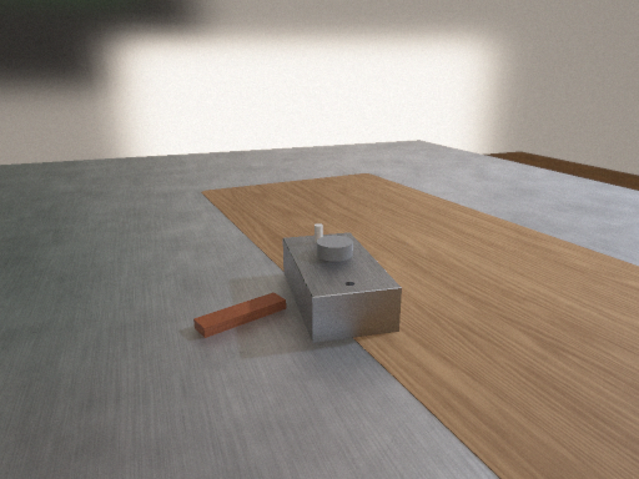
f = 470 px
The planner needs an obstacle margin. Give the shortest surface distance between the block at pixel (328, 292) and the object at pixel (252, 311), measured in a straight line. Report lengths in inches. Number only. 0.3
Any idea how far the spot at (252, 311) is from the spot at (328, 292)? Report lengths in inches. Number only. 2.3
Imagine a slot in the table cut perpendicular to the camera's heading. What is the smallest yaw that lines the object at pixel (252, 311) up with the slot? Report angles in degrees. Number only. 38
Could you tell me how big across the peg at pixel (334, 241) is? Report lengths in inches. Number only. 1.0
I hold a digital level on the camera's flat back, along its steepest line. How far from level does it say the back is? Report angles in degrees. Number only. 70
